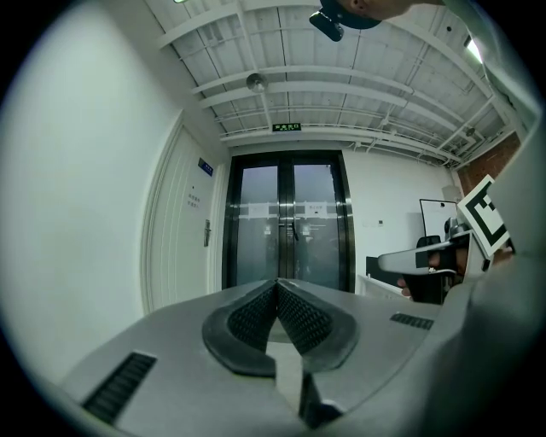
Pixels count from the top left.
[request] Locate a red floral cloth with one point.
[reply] Not in this picture
[request] Give the depth of the point at x=303, y=148 relative to the camera.
[reply] 1.94 meters
[request] whats closer to the camera the point at x=190, y=254 or the point at x=215, y=192
[reply] The point at x=190, y=254
[request] Where in the image can you see a white door?
[reply] x=175, y=248
